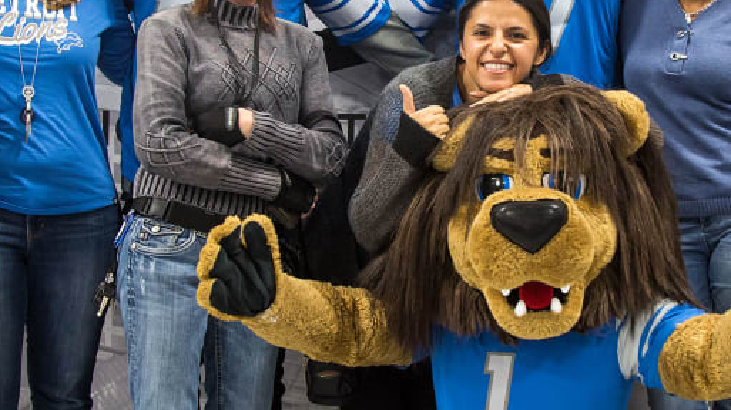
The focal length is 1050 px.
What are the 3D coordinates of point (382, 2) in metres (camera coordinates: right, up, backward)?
(0.05, 0.52, -2.69)

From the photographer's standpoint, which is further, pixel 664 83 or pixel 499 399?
pixel 664 83

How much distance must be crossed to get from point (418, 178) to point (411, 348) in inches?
12.2

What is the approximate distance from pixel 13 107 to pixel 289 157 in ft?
2.09

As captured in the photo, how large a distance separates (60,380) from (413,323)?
942 mm

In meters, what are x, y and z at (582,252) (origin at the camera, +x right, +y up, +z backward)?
(0.35, -0.08, -1.66)

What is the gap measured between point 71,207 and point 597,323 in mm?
1179

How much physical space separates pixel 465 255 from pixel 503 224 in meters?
0.13

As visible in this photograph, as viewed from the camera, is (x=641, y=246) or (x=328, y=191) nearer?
(x=641, y=246)

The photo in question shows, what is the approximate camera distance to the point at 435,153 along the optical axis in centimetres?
189

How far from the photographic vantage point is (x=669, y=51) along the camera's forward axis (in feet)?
7.72

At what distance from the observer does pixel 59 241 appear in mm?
2355

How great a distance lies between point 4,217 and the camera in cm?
232

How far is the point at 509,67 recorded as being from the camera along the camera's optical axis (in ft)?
6.61

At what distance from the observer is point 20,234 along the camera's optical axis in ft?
7.66

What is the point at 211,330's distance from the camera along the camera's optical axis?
2.15 metres

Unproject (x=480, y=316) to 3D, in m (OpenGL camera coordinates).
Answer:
(0.20, -0.19, -1.81)

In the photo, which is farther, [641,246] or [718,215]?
[718,215]

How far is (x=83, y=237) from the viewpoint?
2368 millimetres

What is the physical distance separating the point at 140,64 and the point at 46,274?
0.53m

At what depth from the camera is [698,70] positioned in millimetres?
2301
